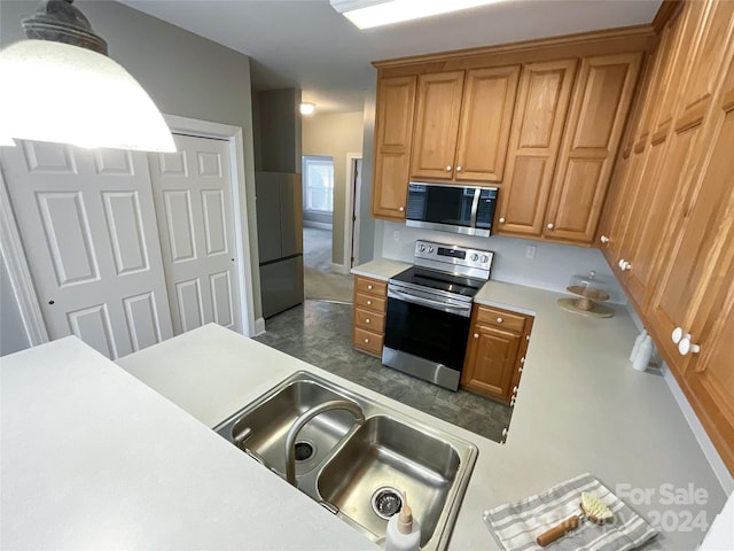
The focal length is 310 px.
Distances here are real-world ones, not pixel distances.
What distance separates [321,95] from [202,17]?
2.06 m

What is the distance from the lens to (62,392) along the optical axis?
92cm

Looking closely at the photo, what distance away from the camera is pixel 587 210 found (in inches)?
83.3

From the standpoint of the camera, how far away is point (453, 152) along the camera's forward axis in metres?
2.44

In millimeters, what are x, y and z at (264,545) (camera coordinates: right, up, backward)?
(-189, -498, -573)

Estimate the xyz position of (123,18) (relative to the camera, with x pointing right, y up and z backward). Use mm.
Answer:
(-1511, 1589, -1926)

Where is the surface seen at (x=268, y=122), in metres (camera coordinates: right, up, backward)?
(-1.26, 1.96, -3.99)

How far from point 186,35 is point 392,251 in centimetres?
238

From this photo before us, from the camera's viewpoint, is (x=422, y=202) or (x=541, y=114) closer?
(x=541, y=114)

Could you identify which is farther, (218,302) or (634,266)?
(218,302)

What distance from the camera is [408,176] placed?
266 cm

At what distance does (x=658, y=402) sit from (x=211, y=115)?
3.30 meters

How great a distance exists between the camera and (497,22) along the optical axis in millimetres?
1851

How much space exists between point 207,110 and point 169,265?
4.20ft

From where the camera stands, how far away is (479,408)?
2.45 m

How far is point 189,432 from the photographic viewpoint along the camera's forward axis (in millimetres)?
807

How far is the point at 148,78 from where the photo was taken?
2.10 m

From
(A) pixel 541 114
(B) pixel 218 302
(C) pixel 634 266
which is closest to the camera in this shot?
(C) pixel 634 266

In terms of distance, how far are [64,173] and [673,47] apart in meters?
3.21

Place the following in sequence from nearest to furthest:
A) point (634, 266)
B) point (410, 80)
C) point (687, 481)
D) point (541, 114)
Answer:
point (687, 481), point (634, 266), point (541, 114), point (410, 80)

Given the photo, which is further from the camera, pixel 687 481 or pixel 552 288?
pixel 552 288

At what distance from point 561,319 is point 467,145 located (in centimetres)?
142

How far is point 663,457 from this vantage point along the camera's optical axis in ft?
3.31
